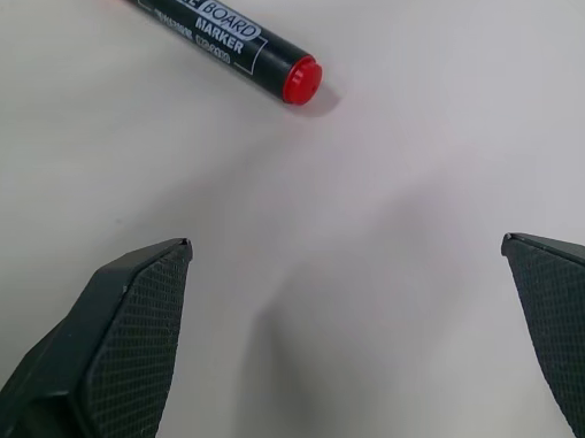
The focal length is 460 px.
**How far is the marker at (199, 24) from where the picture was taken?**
15.6 centimeters

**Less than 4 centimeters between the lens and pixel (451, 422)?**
No

